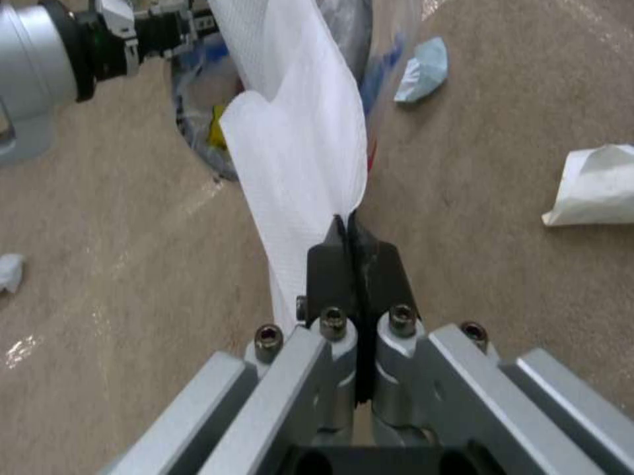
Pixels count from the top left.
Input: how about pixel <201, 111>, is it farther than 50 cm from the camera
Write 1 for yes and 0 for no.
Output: 0
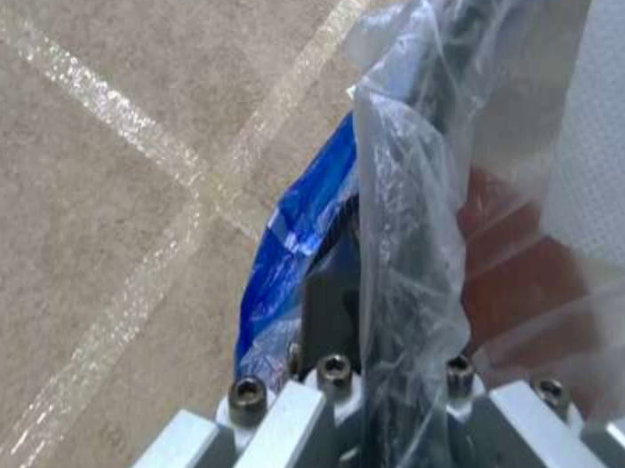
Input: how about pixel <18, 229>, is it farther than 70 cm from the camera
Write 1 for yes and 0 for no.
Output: 0
